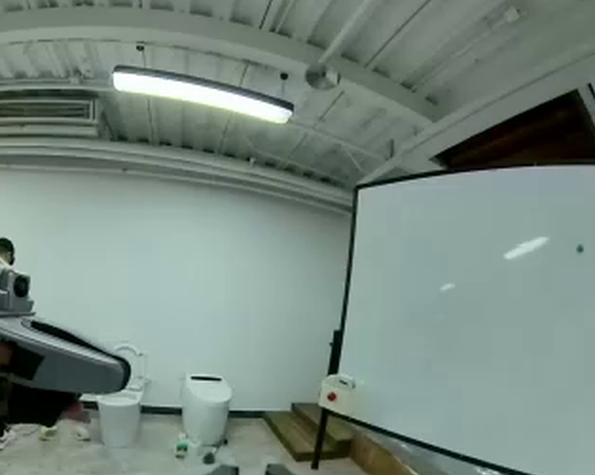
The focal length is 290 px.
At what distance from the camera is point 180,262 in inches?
108.89

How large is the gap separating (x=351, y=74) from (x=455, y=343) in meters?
1.781

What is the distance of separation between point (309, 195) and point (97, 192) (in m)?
2.248

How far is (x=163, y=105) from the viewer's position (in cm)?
237.5

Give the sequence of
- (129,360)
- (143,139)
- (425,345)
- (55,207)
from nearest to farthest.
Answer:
(425,345) → (129,360) → (55,207) → (143,139)

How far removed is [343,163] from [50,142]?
2897 millimetres

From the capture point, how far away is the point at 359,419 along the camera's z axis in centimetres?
87.2

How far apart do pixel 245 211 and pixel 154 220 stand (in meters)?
0.975

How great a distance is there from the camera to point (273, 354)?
2.945 m

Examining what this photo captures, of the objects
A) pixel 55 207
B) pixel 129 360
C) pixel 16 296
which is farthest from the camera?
pixel 55 207

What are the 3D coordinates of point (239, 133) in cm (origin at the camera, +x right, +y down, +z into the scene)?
(-53.9, -103.9, 284.6)

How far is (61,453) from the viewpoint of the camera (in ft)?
3.873

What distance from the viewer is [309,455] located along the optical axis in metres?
1.901

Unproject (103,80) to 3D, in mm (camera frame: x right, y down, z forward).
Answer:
(-1407, -1316, 1912)

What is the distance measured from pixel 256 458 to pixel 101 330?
192.5cm

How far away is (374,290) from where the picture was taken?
1006mm

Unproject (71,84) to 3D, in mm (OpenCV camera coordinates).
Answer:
(-1559, -1250, 1719)

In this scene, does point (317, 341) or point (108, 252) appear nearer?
point (108, 252)

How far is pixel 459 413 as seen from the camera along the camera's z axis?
0.697 m

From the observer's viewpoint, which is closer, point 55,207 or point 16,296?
point 16,296

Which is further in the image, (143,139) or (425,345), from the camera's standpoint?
(143,139)

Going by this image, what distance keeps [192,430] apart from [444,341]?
210.3 centimetres

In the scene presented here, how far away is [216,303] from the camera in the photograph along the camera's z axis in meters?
2.817
